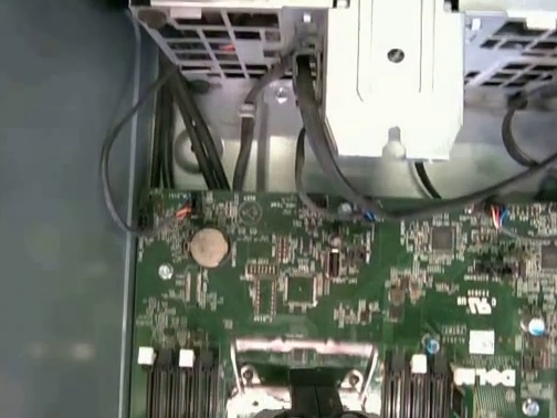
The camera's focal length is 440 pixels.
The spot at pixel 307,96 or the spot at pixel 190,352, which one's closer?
That's the spot at pixel 307,96.

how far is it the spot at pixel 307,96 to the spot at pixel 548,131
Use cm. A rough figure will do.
The distance is about 16 cm.

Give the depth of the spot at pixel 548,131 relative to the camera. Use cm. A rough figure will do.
It's about 24 cm away.

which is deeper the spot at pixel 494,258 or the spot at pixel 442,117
It would be the spot at pixel 494,258.

